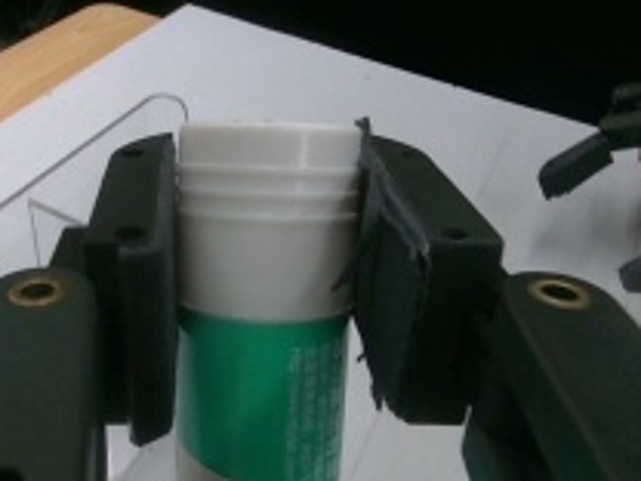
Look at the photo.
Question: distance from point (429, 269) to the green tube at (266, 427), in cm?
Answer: 3.6 cm.

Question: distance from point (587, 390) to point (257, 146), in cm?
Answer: 5.2 cm.

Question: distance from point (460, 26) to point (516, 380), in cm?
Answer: 105.1 cm.

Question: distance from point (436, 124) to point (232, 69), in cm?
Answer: 16.3 cm.

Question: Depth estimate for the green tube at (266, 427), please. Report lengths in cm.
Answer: 9.9 cm.

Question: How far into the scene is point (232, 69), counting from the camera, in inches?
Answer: 21.0 in.

